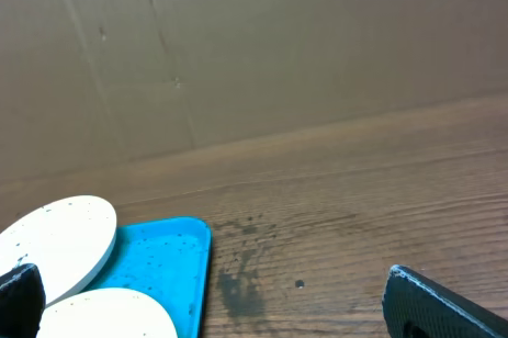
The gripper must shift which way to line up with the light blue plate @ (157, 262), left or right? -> left
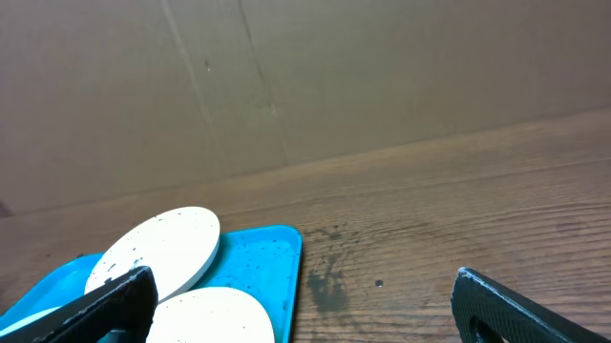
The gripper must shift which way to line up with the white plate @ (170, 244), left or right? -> left
